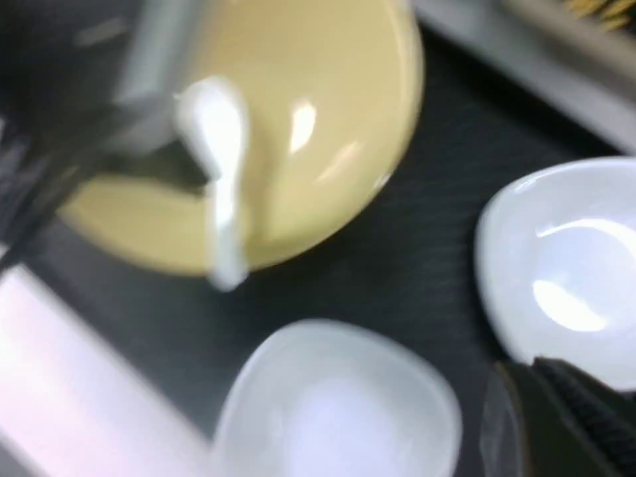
From this vantage point, how far off is pixel (412, 71)?
31.7 centimetres.
Pixel (377, 381) and pixel (280, 297): distance?
7.9 centimetres.
Camera-to-pixel (377, 381) range?
35.5 centimetres.
